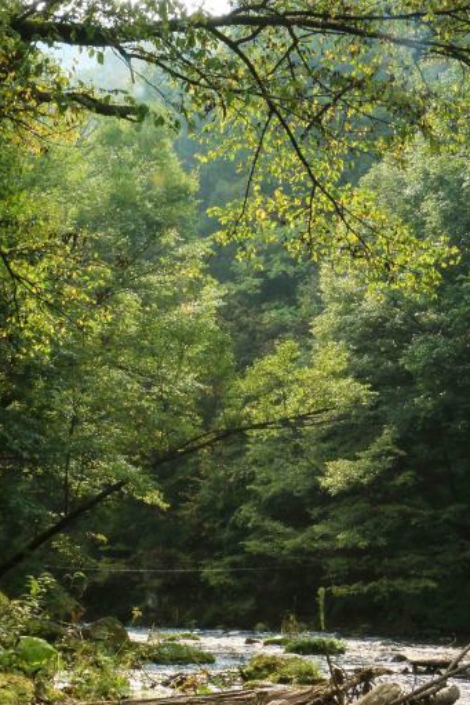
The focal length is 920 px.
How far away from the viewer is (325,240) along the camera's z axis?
32.7 feet

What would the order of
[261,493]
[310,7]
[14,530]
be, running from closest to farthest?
[310,7]
[14,530]
[261,493]

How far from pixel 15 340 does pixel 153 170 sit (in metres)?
25.5

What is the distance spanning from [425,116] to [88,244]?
14.3 meters

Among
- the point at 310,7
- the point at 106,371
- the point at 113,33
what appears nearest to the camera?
the point at 113,33

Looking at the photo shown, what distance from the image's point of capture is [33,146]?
10561 mm

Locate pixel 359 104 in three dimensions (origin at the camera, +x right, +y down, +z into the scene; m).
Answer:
(1.25, -2.52, 9.35)

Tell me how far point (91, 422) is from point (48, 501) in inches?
385

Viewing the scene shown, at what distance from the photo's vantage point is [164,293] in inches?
998

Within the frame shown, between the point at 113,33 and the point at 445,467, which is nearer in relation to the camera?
the point at 113,33

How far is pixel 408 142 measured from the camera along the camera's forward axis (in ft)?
31.3

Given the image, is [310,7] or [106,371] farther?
[106,371]

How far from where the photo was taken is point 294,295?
57.9m

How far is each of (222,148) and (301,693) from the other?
6.08 meters

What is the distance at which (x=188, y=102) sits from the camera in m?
9.01

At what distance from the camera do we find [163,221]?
34.7 meters

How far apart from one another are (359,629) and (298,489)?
6672 millimetres

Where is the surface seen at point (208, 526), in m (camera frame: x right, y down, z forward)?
(-1.21, 7.82, 41.40)

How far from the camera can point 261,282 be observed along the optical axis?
57081 millimetres

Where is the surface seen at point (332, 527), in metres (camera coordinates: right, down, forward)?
(3.67, 6.61, 34.94)

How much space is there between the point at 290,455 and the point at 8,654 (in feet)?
96.1

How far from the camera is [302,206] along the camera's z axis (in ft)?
32.6
